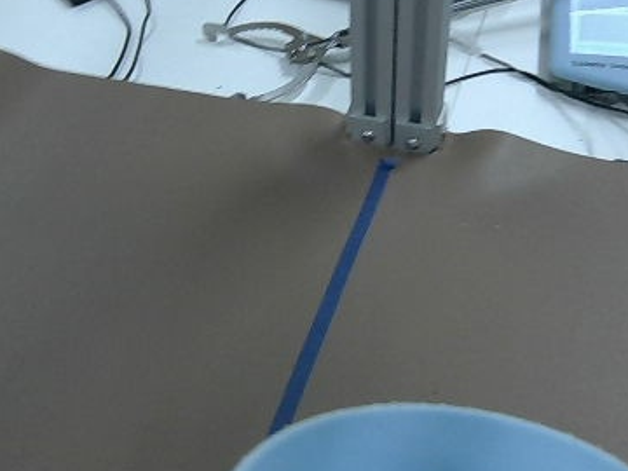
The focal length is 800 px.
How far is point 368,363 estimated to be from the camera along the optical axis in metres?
0.458

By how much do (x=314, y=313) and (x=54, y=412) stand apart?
0.501 ft

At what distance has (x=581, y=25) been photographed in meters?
0.817

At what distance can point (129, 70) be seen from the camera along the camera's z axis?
2.695 ft

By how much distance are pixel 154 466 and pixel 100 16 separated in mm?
612

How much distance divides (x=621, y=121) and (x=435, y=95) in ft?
0.869

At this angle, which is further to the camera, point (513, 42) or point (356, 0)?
point (513, 42)

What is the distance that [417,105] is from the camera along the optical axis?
57.1 cm

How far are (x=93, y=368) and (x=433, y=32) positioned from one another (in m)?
0.302

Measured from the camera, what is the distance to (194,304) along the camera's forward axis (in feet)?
1.634

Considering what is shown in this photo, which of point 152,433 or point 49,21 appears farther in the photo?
point 49,21

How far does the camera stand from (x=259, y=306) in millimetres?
493

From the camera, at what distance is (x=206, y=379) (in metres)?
0.460

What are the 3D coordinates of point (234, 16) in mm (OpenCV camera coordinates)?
(-88, -243, 885)

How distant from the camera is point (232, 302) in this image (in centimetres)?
49.7

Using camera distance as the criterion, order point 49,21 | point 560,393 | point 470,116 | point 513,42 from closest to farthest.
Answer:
point 560,393 → point 470,116 → point 513,42 → point 49,21

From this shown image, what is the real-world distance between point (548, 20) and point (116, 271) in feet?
1.875

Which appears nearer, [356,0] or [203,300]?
[203,300]

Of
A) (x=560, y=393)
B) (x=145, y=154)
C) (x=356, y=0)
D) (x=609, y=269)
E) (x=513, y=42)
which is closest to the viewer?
(x=560, y=393)

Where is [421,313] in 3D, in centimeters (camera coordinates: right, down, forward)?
(6.4, 4.6, 48.0)

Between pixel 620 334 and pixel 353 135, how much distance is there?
24.3 cm

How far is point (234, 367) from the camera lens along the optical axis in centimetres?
46.4

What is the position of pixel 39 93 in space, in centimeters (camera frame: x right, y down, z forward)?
(-22.6, -11.8, 67.1)
